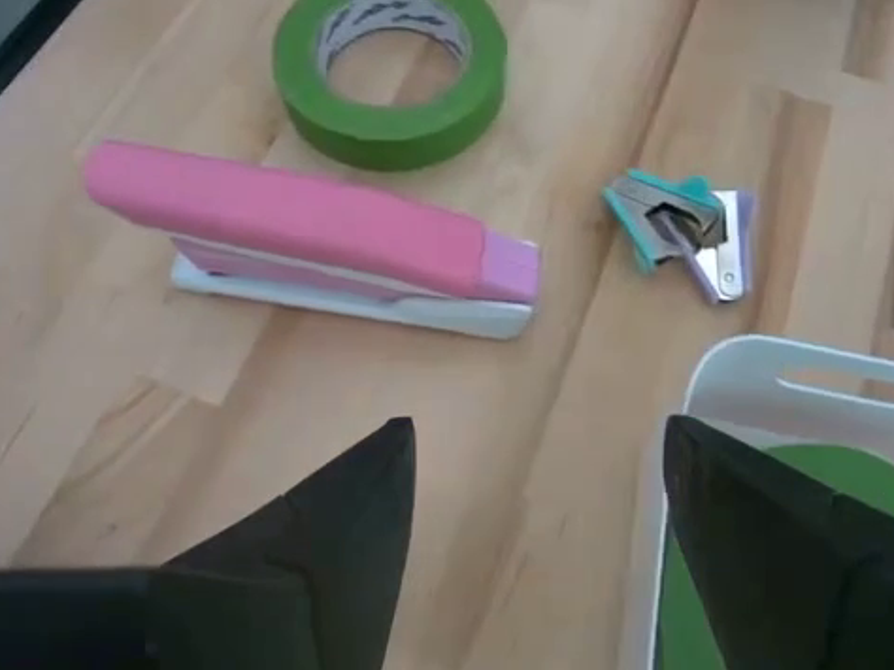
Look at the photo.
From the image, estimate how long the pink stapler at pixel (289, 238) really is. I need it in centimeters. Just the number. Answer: 16.4
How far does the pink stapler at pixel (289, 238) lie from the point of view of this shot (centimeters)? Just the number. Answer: 22.9
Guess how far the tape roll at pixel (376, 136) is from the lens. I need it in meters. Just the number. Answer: 0.296
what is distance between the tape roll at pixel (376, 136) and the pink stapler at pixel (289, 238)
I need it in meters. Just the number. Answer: 0.093
